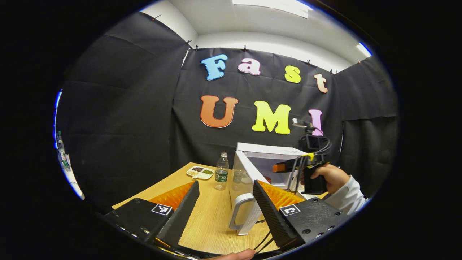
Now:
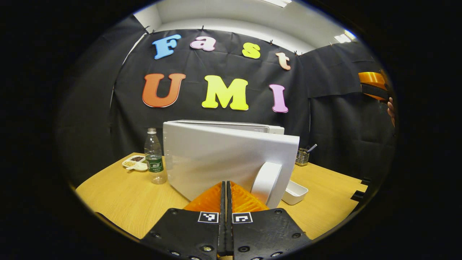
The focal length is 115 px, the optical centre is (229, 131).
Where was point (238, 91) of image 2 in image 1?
[282, 116]
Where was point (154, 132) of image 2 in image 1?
[226, 155]
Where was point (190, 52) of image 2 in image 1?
[239, 76]
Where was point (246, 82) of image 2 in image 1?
[289, 108]
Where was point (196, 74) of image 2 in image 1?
[246, 98]
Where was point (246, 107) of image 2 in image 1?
[288, 131]
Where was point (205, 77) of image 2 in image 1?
[255, 103]
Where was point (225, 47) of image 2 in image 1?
[269, 71]
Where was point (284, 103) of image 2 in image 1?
[321, 127]
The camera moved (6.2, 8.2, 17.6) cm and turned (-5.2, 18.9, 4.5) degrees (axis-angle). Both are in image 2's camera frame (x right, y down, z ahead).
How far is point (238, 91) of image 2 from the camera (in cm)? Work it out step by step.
Same point in image 1: (282, 116)
Lens distortion: too large to triangulate
Depth by eye ≈ 81.1 cm
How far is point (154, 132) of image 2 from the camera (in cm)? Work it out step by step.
Same point in image 1: (226, 155)
Lens distortion: too large to triangulate
Depth by eye ≈ 30.8 cm
